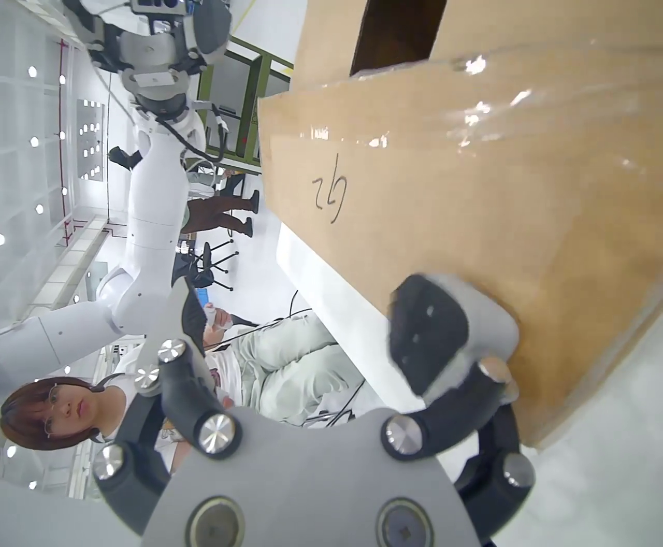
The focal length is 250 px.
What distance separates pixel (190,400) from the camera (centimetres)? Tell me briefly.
From the lens, pixel (190,400) is about 6.6 cm away.
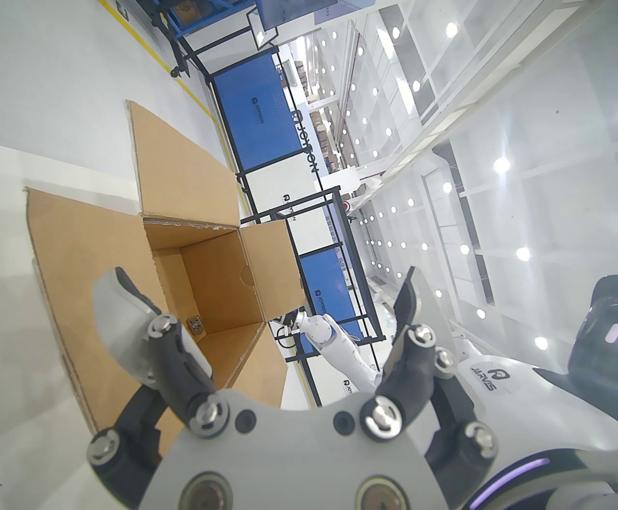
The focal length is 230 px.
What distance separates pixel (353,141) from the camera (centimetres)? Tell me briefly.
From the lens, pixel (353,141) is about 608.8 cm away.
